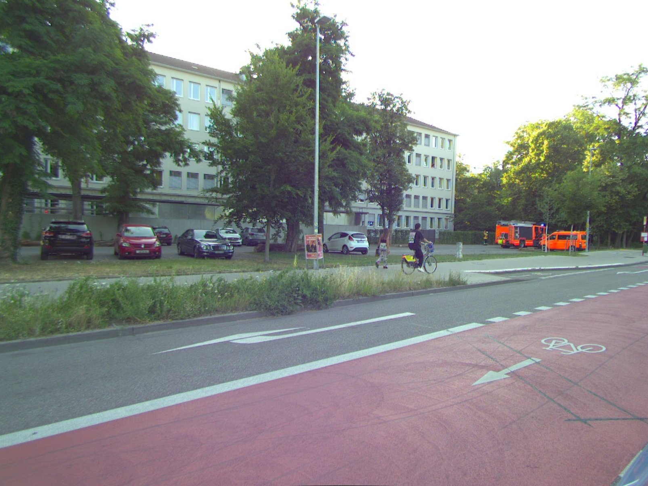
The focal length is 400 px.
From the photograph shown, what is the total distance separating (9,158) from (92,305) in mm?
7630

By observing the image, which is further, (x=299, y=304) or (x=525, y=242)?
(x=525, y=242)

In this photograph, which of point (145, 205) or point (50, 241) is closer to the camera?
point (50, 241)

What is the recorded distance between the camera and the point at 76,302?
684 centimetres

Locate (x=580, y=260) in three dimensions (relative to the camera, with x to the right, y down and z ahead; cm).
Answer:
(1510, 101, 2296)

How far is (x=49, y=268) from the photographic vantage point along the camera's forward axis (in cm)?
1323

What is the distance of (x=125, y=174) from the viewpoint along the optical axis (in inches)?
1142

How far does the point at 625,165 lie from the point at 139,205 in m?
53.5

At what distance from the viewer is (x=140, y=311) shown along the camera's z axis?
691cm

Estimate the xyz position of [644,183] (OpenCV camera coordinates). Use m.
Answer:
(36.02, -6.44, 43.39)

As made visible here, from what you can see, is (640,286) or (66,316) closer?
(66,316)

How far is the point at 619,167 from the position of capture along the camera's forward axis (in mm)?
43051

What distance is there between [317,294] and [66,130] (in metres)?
10.2

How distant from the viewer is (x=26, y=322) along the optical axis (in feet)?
20.2

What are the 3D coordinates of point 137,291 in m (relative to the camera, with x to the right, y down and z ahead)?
(-3.09, 0.78, 6.86)

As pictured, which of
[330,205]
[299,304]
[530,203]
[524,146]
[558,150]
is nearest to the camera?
[299,304]

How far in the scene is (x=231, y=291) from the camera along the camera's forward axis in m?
8.26

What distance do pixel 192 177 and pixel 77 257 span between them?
2809 cm

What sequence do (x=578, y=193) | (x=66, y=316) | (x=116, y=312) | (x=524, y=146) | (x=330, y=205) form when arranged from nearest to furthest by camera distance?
(x=66, y=316) < (x=116, y=312) < (x=330, y=205) < (x=578, y=193) < (x=524, y=146)

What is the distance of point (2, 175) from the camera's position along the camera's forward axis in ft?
44.9

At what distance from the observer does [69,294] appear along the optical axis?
6.87 meters

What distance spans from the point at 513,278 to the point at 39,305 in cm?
1355

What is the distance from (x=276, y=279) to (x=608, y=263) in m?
21.8
